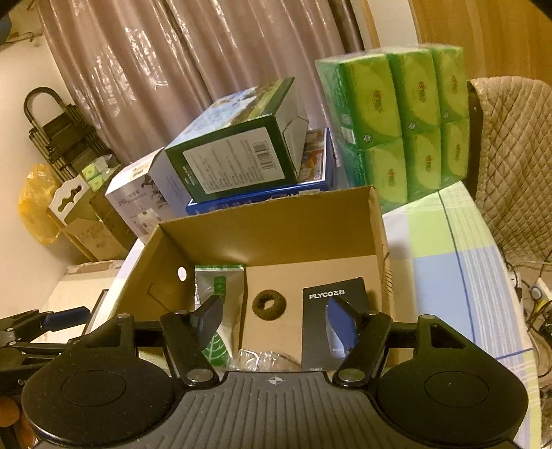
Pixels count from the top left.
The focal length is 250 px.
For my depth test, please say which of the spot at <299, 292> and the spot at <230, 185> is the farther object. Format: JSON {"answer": "spot at <230, 185>"}
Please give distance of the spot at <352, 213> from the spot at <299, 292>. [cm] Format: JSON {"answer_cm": 13.7}
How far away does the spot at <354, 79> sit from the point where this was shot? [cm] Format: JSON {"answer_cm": 27.8}
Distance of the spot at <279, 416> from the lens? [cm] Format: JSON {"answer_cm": 4.4}
